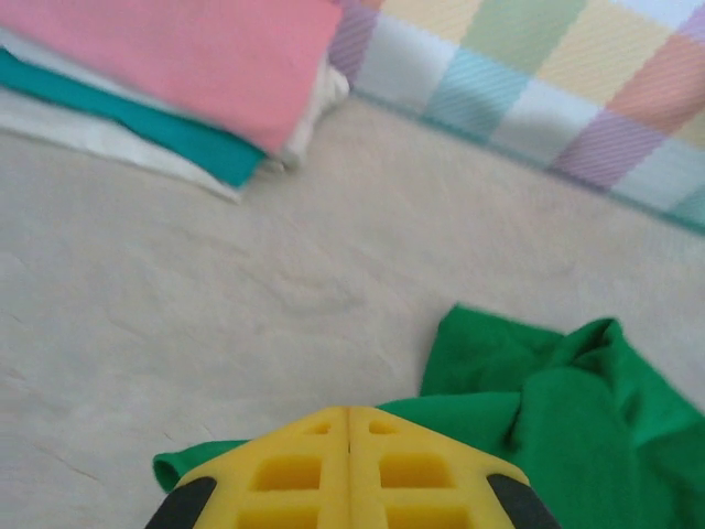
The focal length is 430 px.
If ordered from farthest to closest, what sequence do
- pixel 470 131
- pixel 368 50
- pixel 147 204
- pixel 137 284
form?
1. pixel 470 131
2. pixel 368 50
3. pixel 147 204
4. pixel 137 284

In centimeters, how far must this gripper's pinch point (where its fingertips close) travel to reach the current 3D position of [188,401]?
20.5

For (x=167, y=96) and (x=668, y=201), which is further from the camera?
(x=668, y=201)

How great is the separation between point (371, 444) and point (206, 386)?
227 mm

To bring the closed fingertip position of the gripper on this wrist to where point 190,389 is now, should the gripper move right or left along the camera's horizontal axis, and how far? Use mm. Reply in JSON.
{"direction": "left", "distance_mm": 99}

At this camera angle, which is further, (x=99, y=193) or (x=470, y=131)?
(x=470, y=131)

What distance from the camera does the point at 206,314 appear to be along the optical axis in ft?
0.976

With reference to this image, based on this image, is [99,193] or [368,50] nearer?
[99,193]

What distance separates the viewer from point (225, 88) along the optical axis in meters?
0.332

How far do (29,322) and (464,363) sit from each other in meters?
0.290

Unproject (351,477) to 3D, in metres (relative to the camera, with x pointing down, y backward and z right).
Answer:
(0.031, -0.062, 0.001)

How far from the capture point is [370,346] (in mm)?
322

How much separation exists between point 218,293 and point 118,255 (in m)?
0.074

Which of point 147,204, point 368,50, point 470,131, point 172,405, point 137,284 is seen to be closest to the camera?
point 172,405

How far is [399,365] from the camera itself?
0.321m

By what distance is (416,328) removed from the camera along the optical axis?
1.122ft

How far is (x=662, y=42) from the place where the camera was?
0.405 metres

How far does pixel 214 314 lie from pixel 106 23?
0.227 metres

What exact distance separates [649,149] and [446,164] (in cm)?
24.7

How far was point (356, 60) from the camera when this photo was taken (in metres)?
0.471

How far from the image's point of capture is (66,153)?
329 mm

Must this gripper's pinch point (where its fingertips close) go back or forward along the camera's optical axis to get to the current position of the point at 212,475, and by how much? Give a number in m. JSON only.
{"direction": "back", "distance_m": 0.030}

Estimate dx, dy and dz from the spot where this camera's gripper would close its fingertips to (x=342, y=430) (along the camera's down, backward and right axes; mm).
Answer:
(-6, 16, -2)

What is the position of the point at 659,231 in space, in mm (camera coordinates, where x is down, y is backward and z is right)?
(-41, -513, 376)

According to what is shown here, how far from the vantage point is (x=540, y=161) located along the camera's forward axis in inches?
20.95

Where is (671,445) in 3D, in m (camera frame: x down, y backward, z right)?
(0.128, -0.305, 0.232)

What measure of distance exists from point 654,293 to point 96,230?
52.8cm
